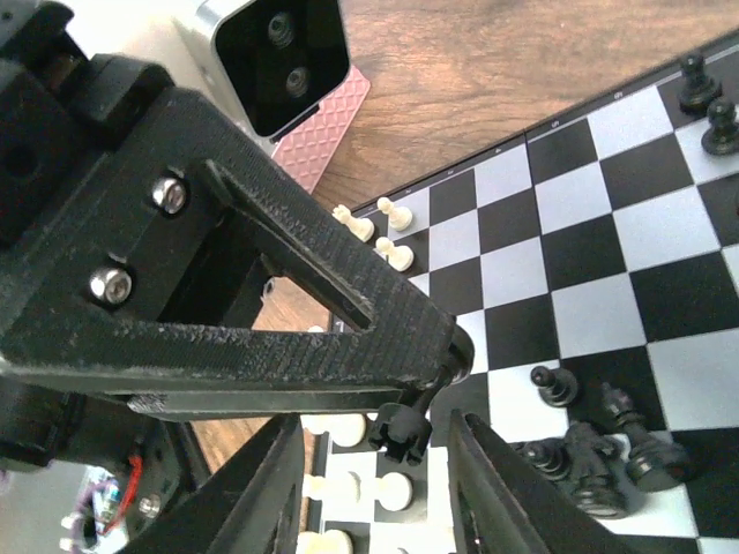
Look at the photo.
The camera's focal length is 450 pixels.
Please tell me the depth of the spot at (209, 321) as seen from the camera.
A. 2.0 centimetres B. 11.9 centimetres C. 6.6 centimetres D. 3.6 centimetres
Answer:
B
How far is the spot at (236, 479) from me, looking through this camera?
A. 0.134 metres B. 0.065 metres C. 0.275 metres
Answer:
B
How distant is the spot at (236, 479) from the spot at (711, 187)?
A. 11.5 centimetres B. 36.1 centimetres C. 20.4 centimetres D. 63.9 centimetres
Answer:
C
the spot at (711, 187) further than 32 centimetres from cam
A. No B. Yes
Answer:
A
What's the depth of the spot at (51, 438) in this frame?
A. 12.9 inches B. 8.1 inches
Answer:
A
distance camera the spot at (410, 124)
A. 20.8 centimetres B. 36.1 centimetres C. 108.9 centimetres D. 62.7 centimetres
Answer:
B
